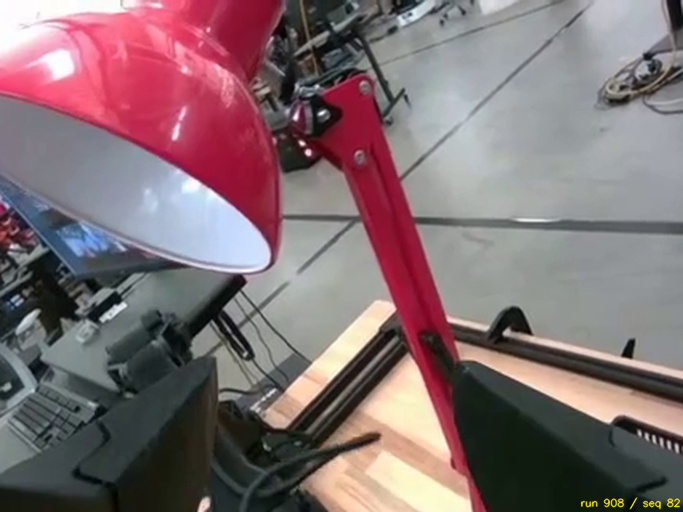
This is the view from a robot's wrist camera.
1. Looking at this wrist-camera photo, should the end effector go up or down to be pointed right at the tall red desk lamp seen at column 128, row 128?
up
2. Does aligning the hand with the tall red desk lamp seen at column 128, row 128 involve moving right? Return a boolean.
false
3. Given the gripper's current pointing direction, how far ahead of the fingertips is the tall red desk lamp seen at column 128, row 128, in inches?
1.8
